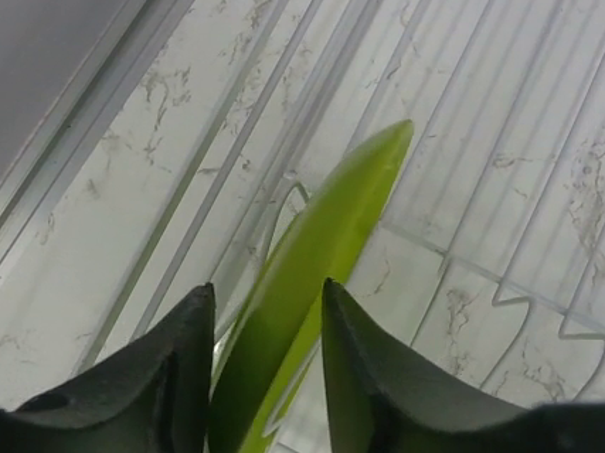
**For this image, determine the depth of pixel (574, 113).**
about 28.9cm

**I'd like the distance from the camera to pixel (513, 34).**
about 29.4cm

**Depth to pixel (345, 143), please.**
about 28.2cm

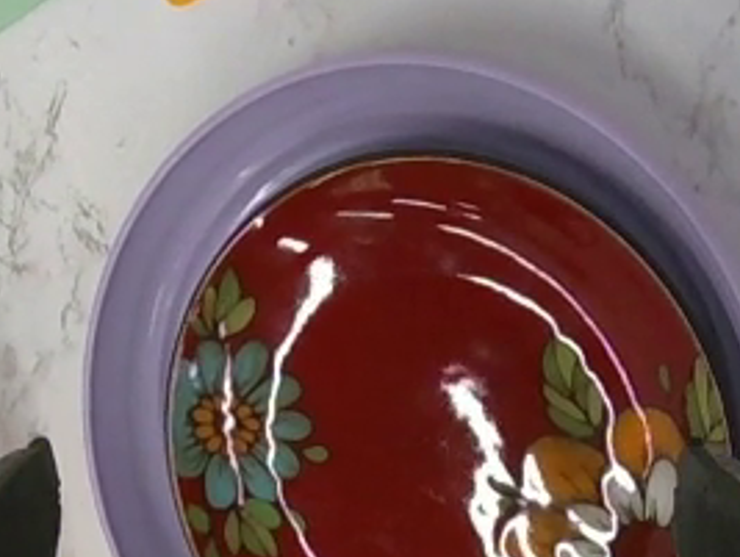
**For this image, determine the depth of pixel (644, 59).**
about 26.5cm

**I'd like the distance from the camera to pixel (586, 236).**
about 25.2cm

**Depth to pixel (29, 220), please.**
about 36.4cm

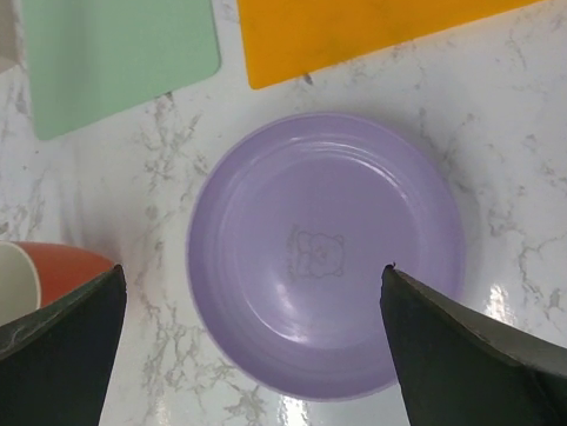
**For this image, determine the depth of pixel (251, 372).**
about 32.5cm

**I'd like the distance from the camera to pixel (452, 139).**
about 31.9cm

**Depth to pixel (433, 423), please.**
about 10.8cm

